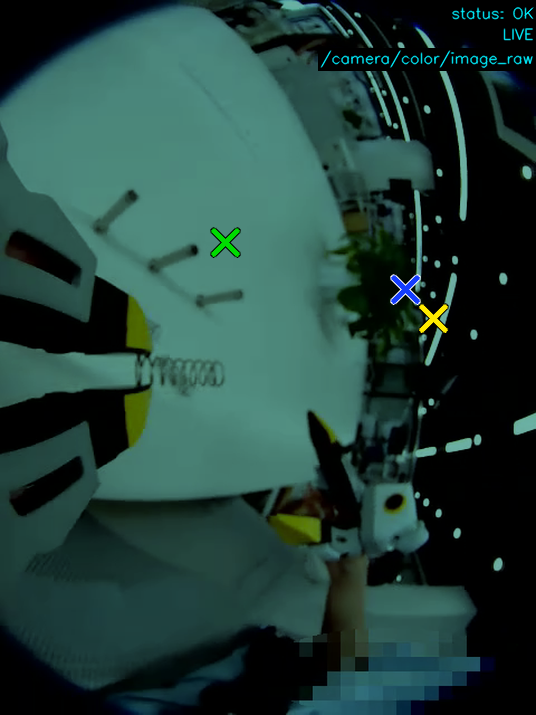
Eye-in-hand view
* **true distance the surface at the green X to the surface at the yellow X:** 611.7 centimeters
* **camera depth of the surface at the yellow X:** 461.1 centimeters
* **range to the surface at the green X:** 28.9 centimeters
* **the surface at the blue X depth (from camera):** 50.6 centimeters
